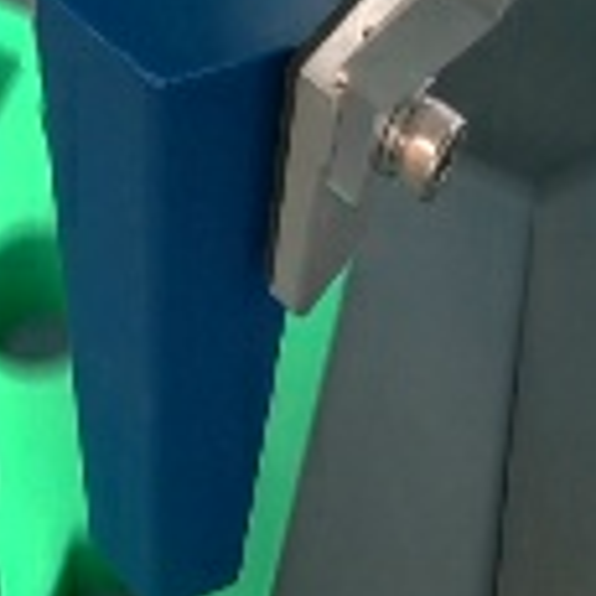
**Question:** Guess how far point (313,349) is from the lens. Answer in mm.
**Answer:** 322 mm or so.

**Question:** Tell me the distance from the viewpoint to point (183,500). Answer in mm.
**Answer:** I'd estimate 185 mm.

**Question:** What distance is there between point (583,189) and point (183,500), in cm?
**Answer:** ~30.0 cm

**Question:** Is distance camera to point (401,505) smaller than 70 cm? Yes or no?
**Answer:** Yes

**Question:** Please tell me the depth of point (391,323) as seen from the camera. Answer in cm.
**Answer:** It's roughly 39.8 cm from the lens.

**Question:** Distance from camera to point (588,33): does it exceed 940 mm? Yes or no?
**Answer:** No

